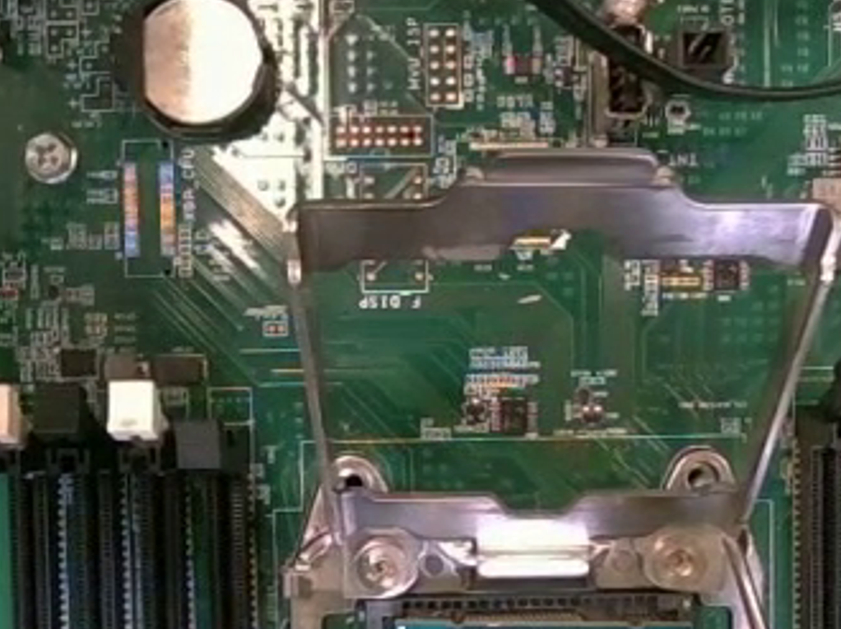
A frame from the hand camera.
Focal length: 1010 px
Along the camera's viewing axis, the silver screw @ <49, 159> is 158 millimeters out.
